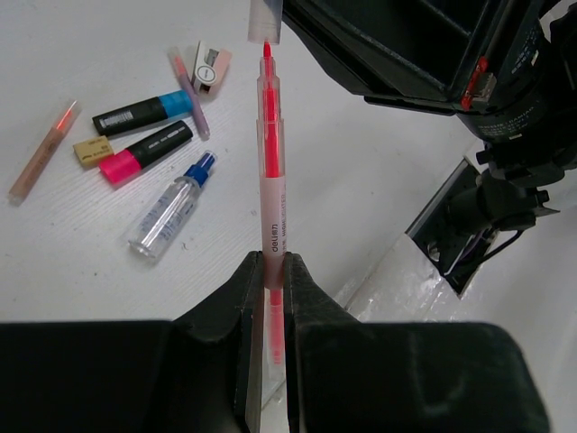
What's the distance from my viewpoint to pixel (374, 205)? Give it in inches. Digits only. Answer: 19.4
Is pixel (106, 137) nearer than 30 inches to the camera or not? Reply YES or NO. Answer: YES
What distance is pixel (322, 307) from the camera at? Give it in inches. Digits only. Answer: 3.4
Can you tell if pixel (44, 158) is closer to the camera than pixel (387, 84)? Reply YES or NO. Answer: NO
